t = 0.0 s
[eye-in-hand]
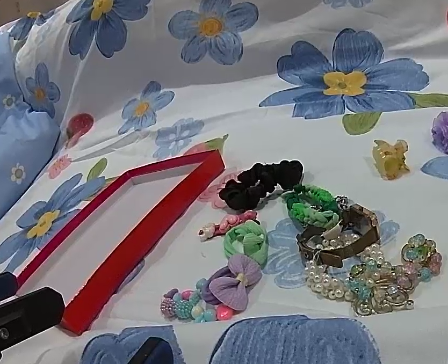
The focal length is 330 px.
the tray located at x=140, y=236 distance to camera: 32.7 cm
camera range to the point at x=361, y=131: 38.4 cm
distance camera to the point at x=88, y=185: 61.2 cm
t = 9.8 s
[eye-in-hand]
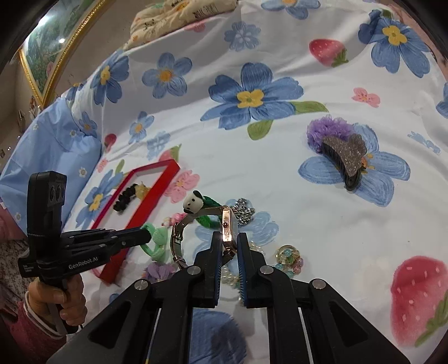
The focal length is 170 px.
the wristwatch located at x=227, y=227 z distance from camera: 13.0 cm
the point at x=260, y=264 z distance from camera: 8.2 cm
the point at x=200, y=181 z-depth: 30.1 cm
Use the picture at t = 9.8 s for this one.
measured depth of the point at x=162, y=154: 45.6 cm
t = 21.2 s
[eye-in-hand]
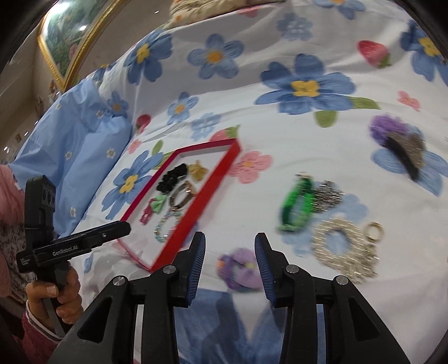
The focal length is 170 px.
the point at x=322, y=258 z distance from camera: 15.2 cm
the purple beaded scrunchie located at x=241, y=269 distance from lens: 16.5 cm
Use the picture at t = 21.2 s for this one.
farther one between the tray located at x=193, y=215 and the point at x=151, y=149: The point at x=151, y=149
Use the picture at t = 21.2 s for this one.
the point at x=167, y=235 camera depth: 27.0 cm
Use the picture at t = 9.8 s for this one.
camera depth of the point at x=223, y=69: 41.9 cm
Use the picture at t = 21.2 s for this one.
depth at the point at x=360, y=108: 26.3 cm
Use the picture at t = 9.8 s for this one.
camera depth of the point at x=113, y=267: 22.7 cm
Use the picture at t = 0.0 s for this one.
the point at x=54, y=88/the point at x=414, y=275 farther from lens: The point at x=54, y=88
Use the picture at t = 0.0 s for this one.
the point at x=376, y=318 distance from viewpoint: 15.3 cm
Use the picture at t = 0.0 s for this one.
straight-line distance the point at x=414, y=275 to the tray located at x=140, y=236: 25.4 cm
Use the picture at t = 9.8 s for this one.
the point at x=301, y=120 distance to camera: 29.9 cm
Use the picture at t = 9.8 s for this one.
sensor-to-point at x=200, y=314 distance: 13.1 cm
